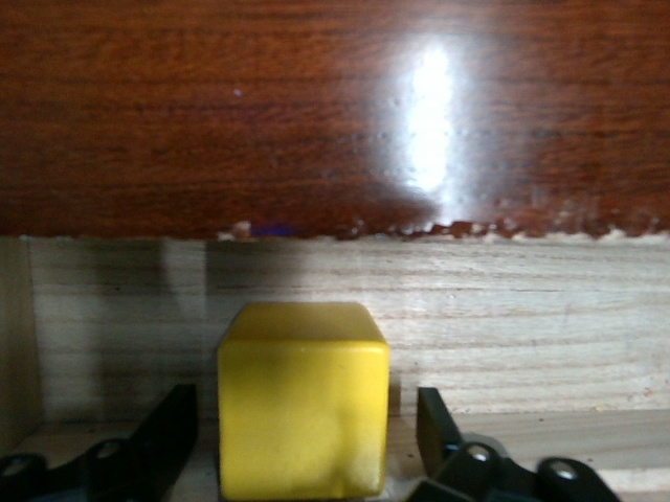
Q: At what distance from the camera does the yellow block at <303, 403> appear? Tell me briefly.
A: Estimated at 117 mm.
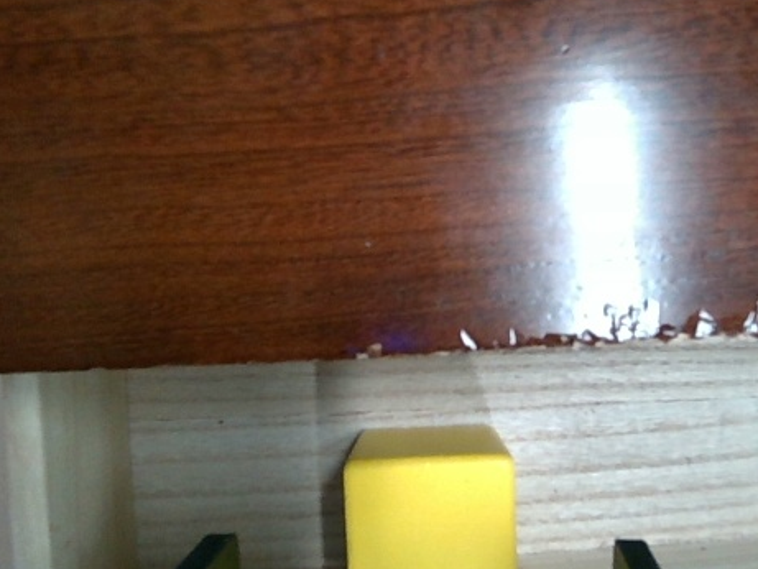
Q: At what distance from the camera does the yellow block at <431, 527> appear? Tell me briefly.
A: Estimated at 184 mm.
